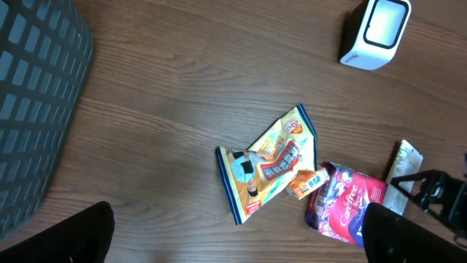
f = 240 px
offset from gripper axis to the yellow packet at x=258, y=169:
Right: 4 cm; down: 17 cm
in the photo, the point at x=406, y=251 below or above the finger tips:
Below
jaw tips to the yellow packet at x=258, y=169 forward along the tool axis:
28 cm
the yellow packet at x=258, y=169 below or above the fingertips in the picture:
Above
